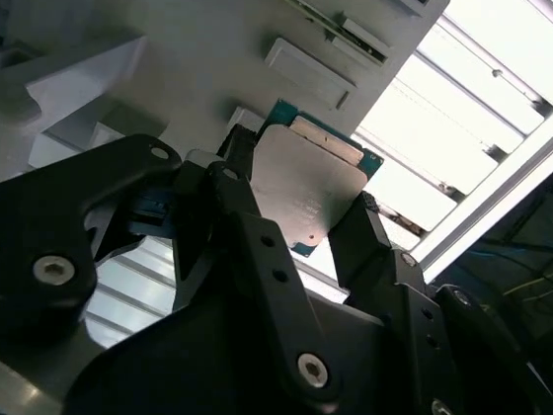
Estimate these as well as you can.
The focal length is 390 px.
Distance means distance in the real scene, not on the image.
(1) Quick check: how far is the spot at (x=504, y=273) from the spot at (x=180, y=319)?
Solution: 149.1 cm
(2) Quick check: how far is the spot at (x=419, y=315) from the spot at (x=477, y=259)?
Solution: 135.9 cm
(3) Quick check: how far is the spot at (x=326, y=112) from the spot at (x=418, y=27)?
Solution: 7.2 cm
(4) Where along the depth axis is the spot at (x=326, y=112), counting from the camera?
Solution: 25.1 cm
